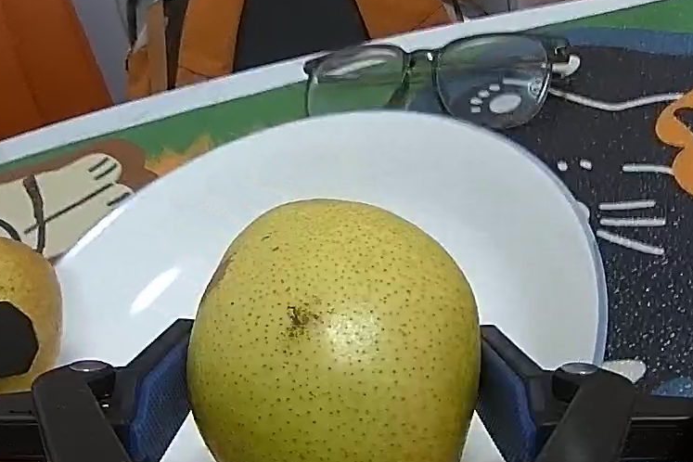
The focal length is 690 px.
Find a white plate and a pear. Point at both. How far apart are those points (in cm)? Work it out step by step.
White plate: at (521, 240), depth ≈ 20.5 cm
Pear: at (336, 324), depth ≈ 10.8 cm
Offset across the image ≈ 5.7 cm
Depth offset = 20.5 - 10.8 = 9.7 cm
Distance = √(offset across the image² + depth offset²) = √(5.7² + 9.7²) = 11.3 cm
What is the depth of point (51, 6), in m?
0.936
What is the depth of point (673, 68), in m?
0.295
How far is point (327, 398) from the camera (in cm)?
10.4
